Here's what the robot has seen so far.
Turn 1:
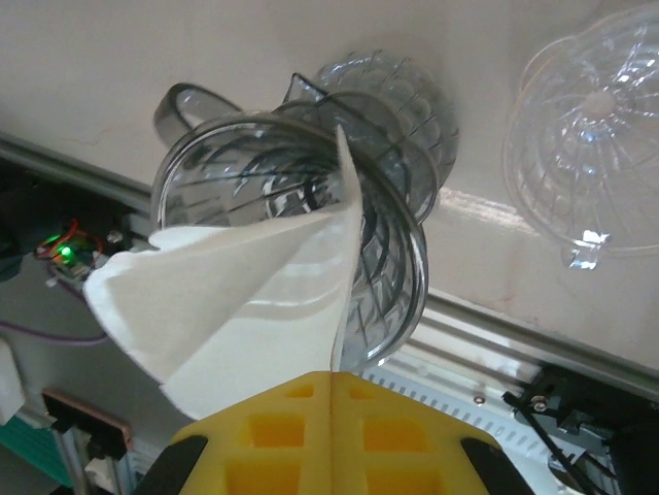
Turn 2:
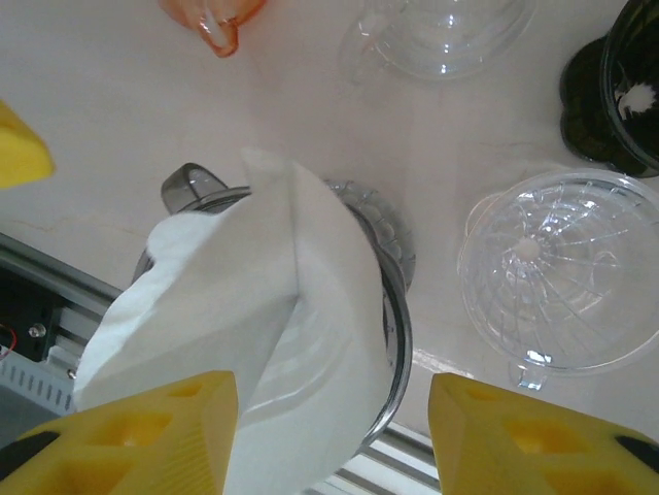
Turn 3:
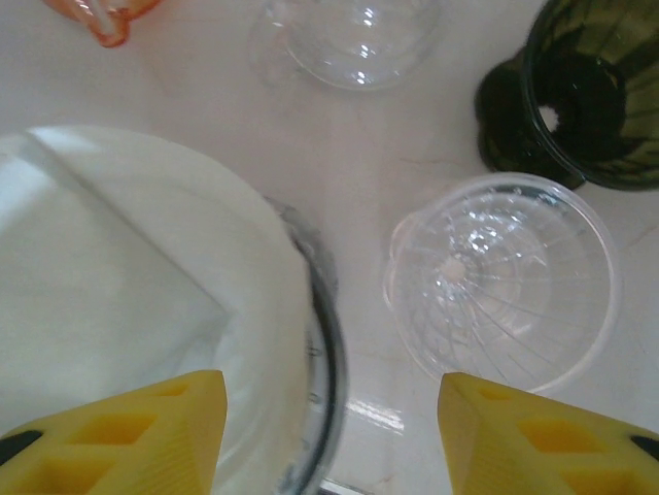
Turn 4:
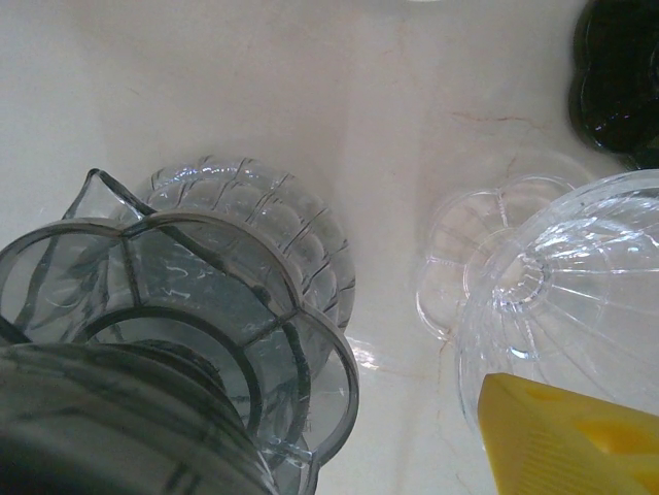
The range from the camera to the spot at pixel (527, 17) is 17.3 centimetres.
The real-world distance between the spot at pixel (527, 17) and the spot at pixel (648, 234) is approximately 10.4 centimetres.
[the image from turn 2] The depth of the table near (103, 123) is 33.4 centimetres.
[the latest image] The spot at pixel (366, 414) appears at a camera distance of 21.6 centimetres.
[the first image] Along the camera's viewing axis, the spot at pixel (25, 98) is 37.4 centimetres out.
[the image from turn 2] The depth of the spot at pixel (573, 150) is 26.3 centimetres.
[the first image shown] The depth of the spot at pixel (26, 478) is 114.6 centimetres.
